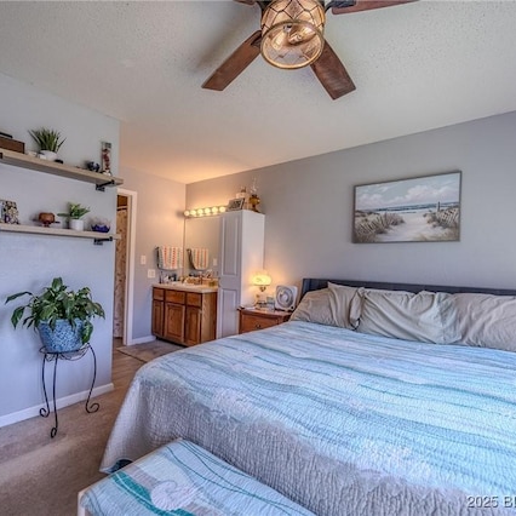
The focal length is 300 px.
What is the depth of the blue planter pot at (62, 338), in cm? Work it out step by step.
Edge pixels: (38, 336), (81, 336)
True size ≈ 29.6 cm
Apparent size = 81 - 38 = 43 px
Depth = focal length · true size / apparent size = 300 · 29.6 / 43 = 206.5 cm
